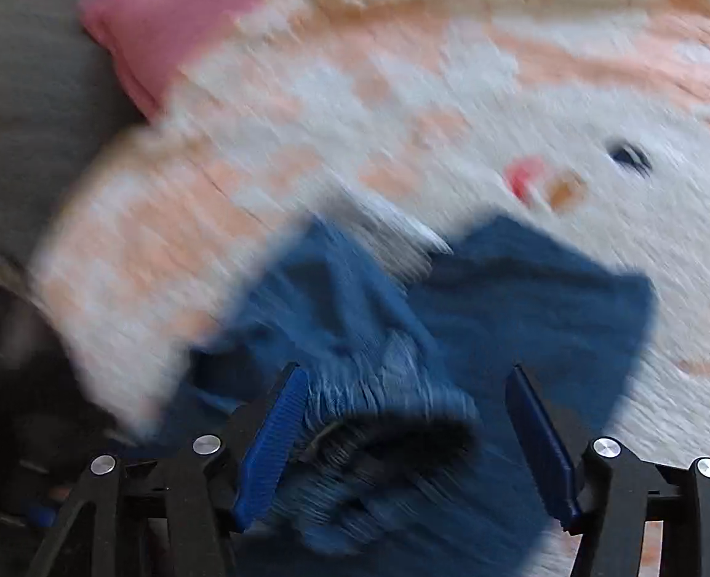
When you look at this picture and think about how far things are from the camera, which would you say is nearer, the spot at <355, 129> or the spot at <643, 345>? The spot at <643, 345>
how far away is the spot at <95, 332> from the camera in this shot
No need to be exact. Approximately 12 in
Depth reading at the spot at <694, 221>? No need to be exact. Approximately 6 in
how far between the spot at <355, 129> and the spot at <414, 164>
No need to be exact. Approximately 3 in
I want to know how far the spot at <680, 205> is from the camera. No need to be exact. Approximately 6 in
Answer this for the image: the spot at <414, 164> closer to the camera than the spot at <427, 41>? Yes
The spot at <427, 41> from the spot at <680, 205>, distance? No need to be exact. Approximately 13 in
